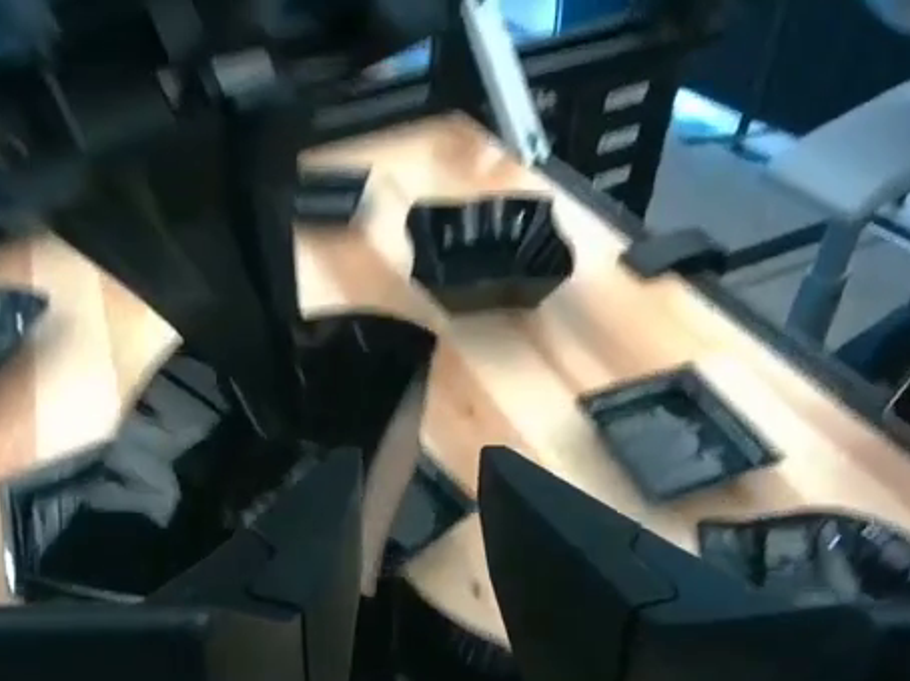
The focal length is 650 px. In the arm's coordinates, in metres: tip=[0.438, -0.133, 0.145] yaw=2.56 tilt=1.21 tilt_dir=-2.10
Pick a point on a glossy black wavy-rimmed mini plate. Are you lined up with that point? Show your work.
Glossy black wavy-rimmed mini plate: at (492, 251)
Spot straight below the gripper: below the image
Gap right in the image: about 0.045 m
Gap up in the image: about 0.246 m
Image right, in the arm's axes = (cos(yaw), sin(yaw)) = (cos(2.56), sin(2.56)) = (-0.836, 0.549)
Image up, in the arm's axes = (-sin(yaw), cos(yaw)) = (-0.549, -0.836)
Move = gap right * image right + gap up * image up = 0.045 * (-0.836, 0.549) + 0.246 * (-0.549, -0.836) = (-0.173, -0.181) m
Goal = tip + move = (0.438, -0.133) + (-0.173, -0.181) = (0.265, -0.314) m
Distance to move = sqrt((-0.173)^2 + (-0.181)^2) = 0.250 m
Lined up (within 0.02 m)? 0.250 >= 0.02, so no
